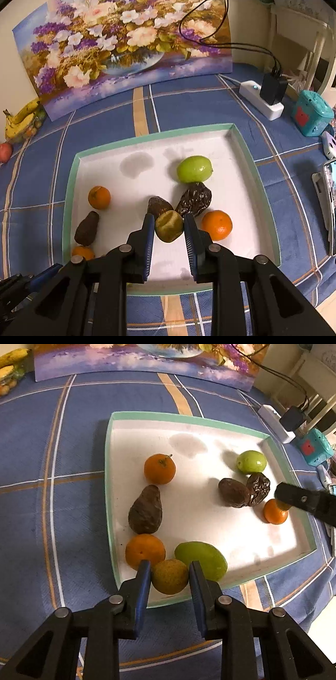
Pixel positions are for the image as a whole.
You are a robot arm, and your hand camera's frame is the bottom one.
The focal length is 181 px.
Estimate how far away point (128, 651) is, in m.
0.13
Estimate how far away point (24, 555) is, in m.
0.14
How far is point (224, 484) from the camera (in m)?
0.21
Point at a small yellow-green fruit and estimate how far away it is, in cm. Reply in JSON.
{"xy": [169, 578], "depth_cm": 10.9}
